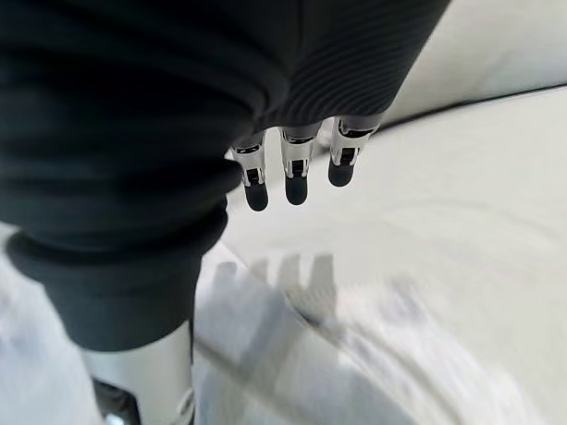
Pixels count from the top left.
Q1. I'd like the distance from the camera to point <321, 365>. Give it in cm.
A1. Roughly 15.0 centimeters

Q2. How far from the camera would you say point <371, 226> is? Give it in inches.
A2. Roughly 10.5 inches

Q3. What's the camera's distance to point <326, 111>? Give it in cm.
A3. Roughly 10.4 centimeters

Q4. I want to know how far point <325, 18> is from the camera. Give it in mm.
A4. Roughly 62 millimeters

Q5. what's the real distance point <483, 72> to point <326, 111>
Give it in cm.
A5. Roughly 44.7 centimeters

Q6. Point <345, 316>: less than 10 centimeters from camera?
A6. No

